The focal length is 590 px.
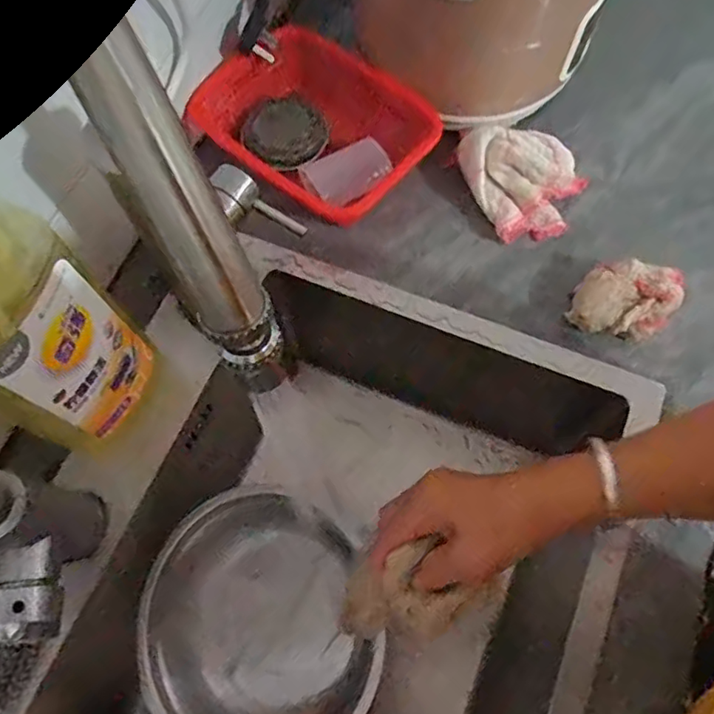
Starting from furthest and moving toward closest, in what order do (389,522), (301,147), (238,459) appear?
(238,459), (301,147), (389,522)

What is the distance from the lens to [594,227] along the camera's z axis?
55.1 centimetres

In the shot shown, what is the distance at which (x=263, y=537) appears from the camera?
52.8 centimetres

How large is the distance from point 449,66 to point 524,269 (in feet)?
0.759

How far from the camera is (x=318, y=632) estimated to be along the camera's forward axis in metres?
0.515

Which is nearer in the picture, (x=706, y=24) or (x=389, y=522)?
(x=389, y=522)

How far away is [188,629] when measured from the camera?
0.494 meters

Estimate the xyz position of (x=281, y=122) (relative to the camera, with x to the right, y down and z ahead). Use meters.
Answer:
(-0.073, -0.227, 0.567)

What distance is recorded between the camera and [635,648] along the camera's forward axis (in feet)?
1.355

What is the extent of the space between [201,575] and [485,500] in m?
0.276

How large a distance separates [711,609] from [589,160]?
1.312ft

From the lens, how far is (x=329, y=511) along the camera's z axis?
0.663 metres

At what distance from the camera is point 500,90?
0.581 metres

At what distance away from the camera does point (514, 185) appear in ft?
1.737

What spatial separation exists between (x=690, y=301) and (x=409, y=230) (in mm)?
260

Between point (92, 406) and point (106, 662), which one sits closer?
point (92, 406)

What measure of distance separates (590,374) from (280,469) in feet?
1.145

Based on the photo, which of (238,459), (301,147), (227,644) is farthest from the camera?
(238,459)

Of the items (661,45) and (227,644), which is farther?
(661,45)

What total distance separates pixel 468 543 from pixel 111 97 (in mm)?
321

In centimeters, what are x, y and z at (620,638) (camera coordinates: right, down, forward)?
(18.8, 20.1, 41.7)

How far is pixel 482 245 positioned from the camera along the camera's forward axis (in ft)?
1.781

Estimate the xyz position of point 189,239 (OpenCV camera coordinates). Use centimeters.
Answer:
(-4.8, -3.4, 16.8)
